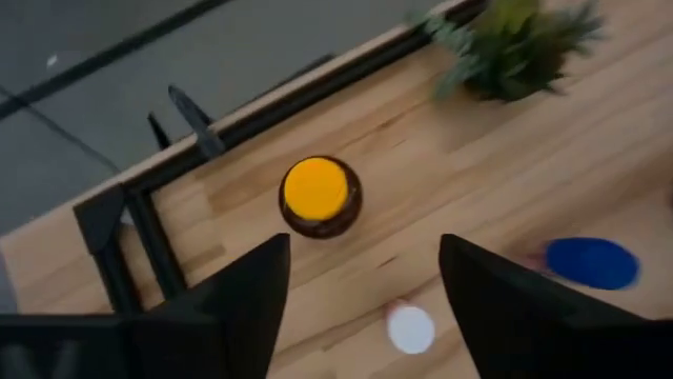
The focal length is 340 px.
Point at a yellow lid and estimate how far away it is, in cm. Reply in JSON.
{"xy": [317, 184], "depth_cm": 24.9}
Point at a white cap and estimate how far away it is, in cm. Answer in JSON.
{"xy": [410, 321], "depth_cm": 28.2}
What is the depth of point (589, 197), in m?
0.37
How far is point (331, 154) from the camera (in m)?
0.39
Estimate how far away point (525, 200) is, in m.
0.37
